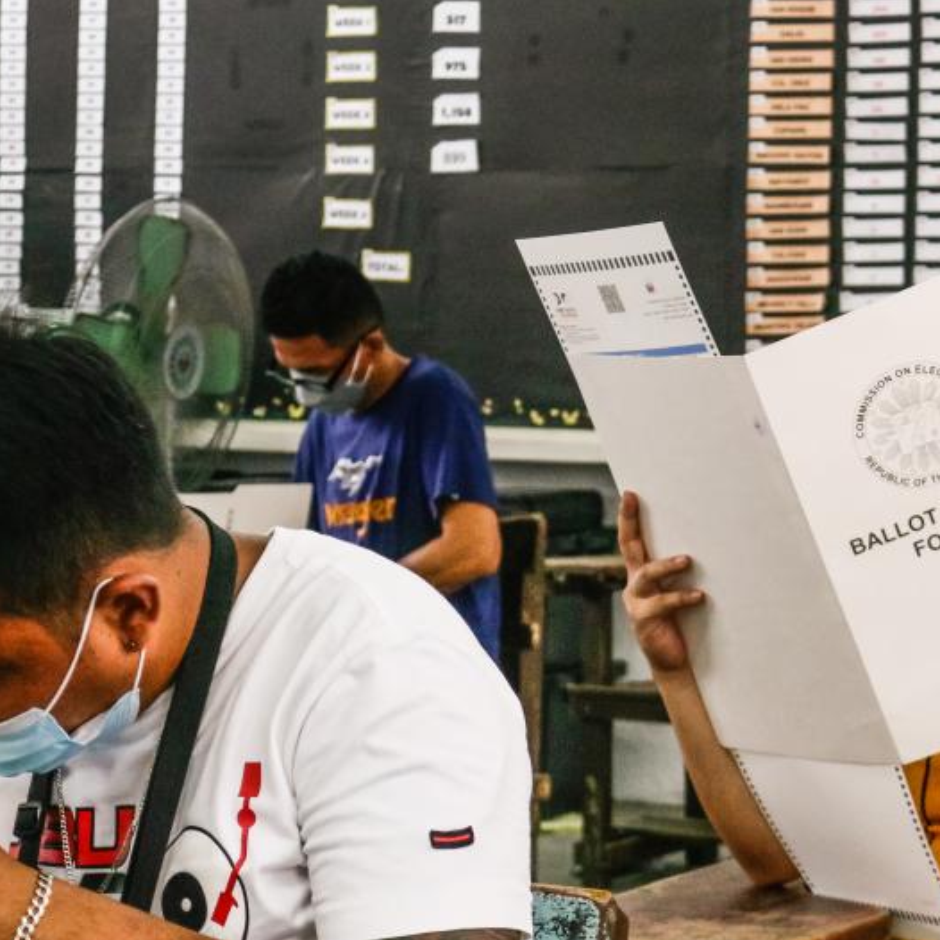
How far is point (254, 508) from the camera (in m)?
3.998
